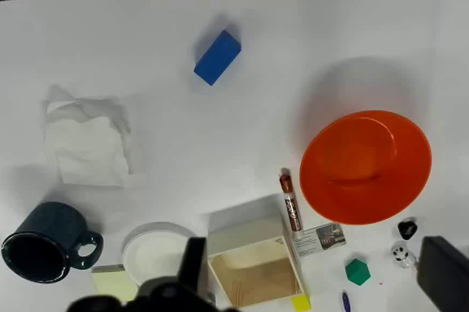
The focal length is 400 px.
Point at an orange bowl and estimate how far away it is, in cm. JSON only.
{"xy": [366, 167], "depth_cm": 59.5}
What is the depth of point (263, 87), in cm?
54.0
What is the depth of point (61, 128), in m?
0.567
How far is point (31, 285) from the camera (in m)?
0.770
